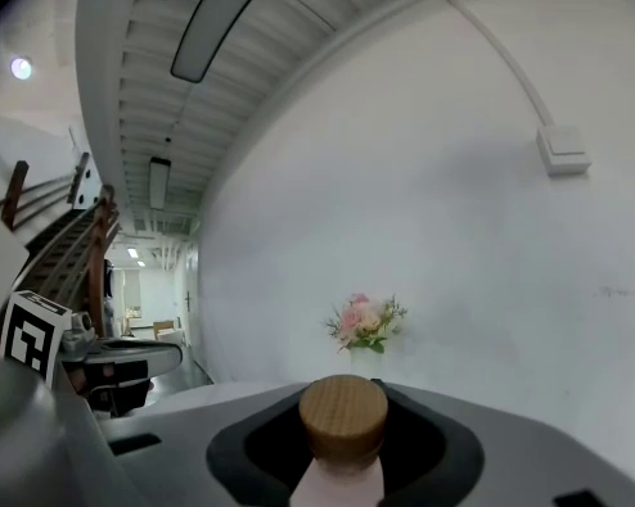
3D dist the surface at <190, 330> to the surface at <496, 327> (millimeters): 3759
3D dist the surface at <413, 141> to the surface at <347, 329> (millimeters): 477
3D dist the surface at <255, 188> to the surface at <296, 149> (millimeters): 388
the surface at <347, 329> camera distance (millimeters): 371
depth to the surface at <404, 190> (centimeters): 43.4
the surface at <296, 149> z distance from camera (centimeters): 82.8
